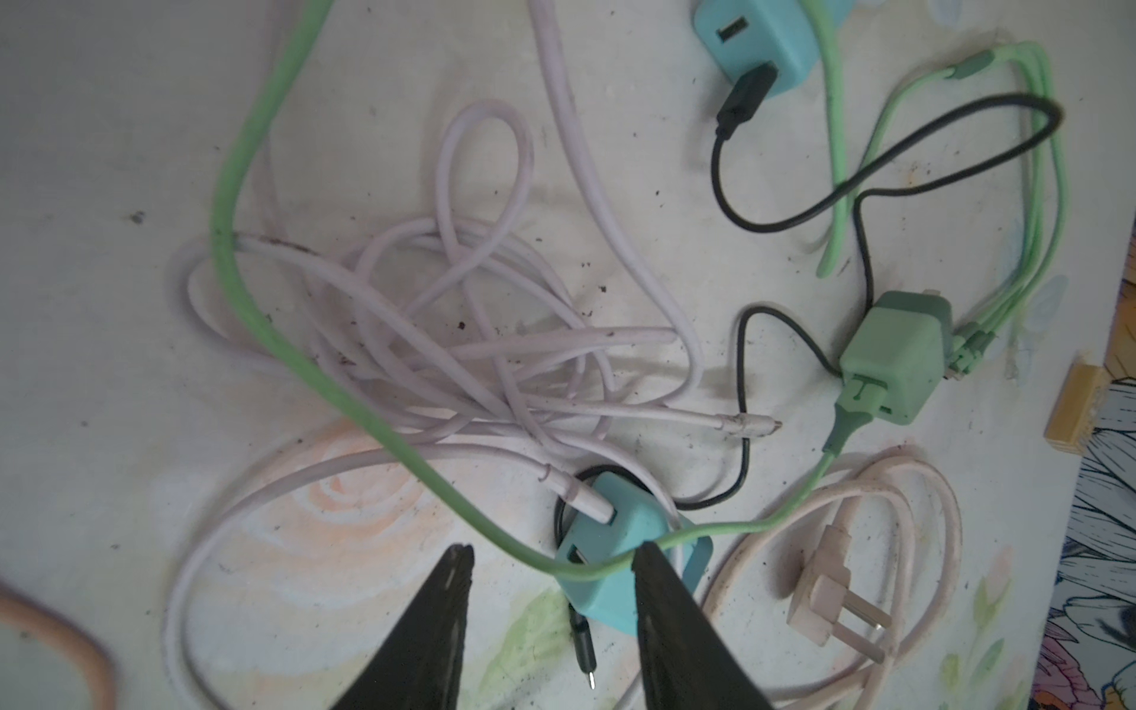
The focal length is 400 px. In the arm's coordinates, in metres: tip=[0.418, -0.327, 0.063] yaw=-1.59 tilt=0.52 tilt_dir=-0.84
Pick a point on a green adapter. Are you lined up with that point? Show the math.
Green adapter: pixel (897, 353)
Where the gripper would land: (497, 483)
Error right in the picture ≈ 0.170 m
Error up in the picture ≈ 0.035 m
Picture right, in the arm's axes = (cos(yaw), sin(yaw)) = (cos(-1.59), sin(-1.59)) = (-0.019, -1.000)
Picture up, in the arm's axes = (-sin(yaw), cos(yaw)) = (1.000, -0.019)
Move = error right * picture right + error up * picture up = 0.170 * (-0.019, -1.000) + 0.035 * (1.000, -0.019) = (0.032, -0.171) m
Goal = tip + move = (0.418, -0.327) + (0.032, -0.171) = (0.450, -0.498) m
Length of the move = sqrt(0.032^2 + (-0.171)^2) = 0.174 m
Lined up (within 0.02 m)? 0.174 >= 0.02, so no
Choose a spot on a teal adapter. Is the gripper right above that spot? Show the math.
Teal adapter: pixel (751, 33)
Where the gripper would land: (497, 483)
Error right in the picture ≈ 0.081 m
Error up in the picture ≈ 0.140 m
Picture right, in the arm's axes = (cos(yaw), sin(yaw)) = (cos(-1.59), sin(-1.59)) = (-0.019, -1.000)
Picture up, in the arm's axes = (-sin(yaw), cos(yaw)) = (1.000, -0.019)
Move = error right * picture right + error up * picture up = 0.081 * (-0.019, -1.000) + 0.140 * (1.000, -0.019) = (0.138, -0.084) m
Goal = tip + move = (0.418, -0.327) + (0.138, -0.084) = (0.556, -0.411) m
Length of the move = sqrt(0.138^2 + (-0.084)^2) = 0.162 m
Lined up (within 0.02 m)? 0.162 >= 0.02, so no
